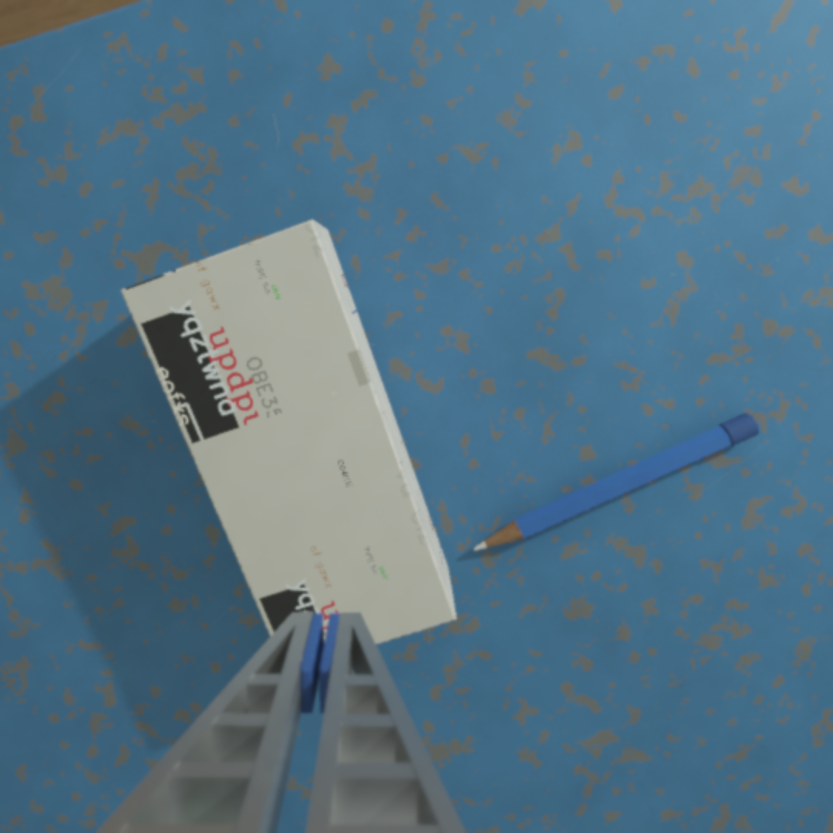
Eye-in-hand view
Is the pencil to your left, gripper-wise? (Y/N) N.
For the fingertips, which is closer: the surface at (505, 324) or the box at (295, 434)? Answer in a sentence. The box is the nearer one.
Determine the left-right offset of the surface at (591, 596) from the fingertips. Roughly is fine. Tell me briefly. 0.10 m to the right or so.
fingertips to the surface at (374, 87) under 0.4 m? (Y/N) Y.
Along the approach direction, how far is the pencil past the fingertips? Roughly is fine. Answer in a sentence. That'd be 0.15 m.
